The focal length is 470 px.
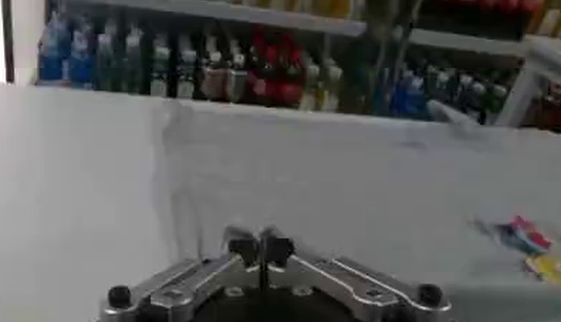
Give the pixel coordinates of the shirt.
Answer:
(415, 183)

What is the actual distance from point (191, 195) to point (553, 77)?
1.162m

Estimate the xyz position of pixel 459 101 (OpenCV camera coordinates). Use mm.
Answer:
(550, -188, 1508)

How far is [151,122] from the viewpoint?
17.82 inches

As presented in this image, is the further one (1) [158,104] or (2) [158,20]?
(2) [158,20]

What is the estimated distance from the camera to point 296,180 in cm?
42.1

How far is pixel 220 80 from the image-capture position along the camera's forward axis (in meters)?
1.277

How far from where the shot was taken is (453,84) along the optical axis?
1.482m

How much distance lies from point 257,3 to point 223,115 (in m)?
0.805

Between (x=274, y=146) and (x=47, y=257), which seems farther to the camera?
(x=274, y=146)

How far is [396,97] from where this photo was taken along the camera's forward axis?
146.2cm

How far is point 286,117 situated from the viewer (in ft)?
1.725

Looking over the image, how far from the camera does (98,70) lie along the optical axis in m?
1.188

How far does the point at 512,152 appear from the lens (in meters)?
0.577

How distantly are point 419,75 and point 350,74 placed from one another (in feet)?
0.796

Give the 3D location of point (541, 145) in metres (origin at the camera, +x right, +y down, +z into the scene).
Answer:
(0.324, -0.021, 0.620)

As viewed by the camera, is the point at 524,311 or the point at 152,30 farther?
the point at 152,30

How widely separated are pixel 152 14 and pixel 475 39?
93.3 centimetres
